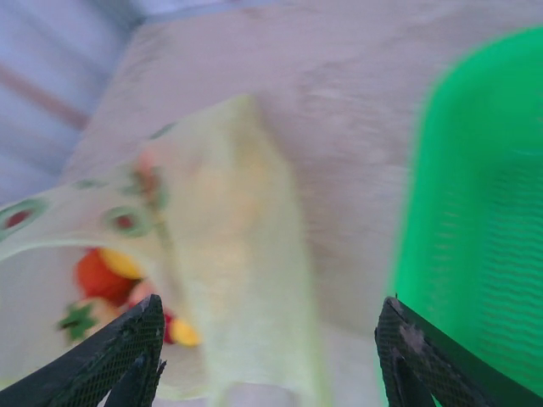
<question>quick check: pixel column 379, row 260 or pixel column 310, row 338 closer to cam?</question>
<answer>Pixel column 310, row 338.</answer>
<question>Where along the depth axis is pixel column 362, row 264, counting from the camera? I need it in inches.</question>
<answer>11.8 in.</answer>
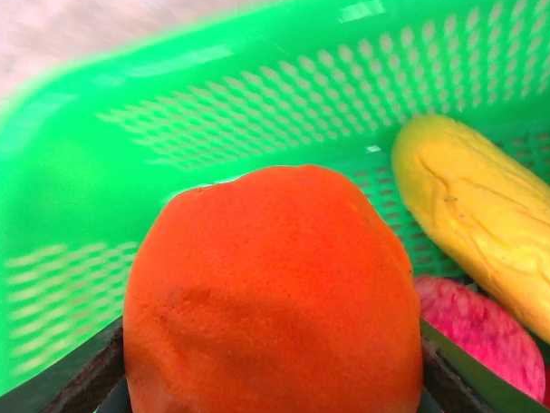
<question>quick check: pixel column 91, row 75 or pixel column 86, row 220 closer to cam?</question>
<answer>Pixel column 91, row 75.</answer>
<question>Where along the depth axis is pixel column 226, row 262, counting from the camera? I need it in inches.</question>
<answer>2.7 in.</answer>
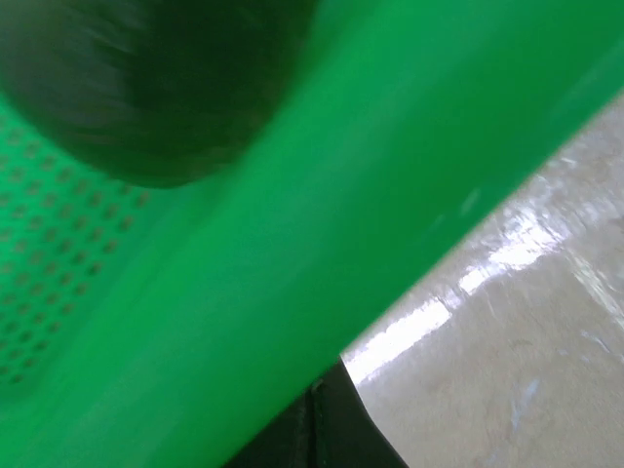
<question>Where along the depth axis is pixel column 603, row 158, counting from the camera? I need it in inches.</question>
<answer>4.5 in.</answer>
